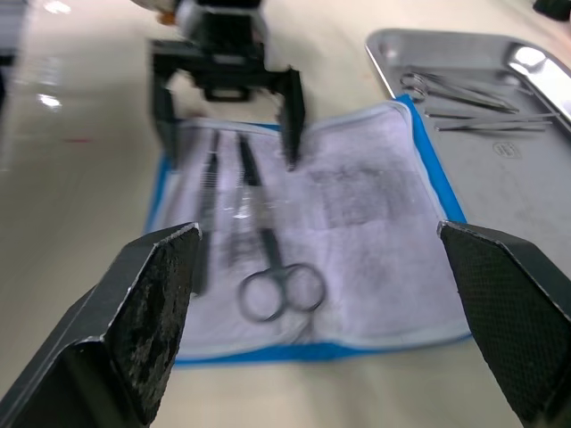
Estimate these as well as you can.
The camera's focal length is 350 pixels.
How far would I have to move to get from the surface at (174, 56) to the surface at (501, 115) in a straight line?
1: 28.7 centimeters 2: 14.1 centimeters
1
Distance from camera: which is greater, the surface at (358, 256) or the surface at (254, 338)?
1: the surface at (254, 338) 2: the surface at (358, 256)
2
Say whether the surface at (340, 190) is located less than 52 centimeters from the camera that shot this.
1: No 2: Yes
2
How far from the camera would you say the surface at (501, 115) is?
1: 31.8 centimeters 2: 17.3 centimeters
1
Estimate depth: the surface at (220, 278).
1: 5.1 centimeters 2: 9.6 centimeters 3: 18.2 centimeters 4: 34.6 centimeters
3
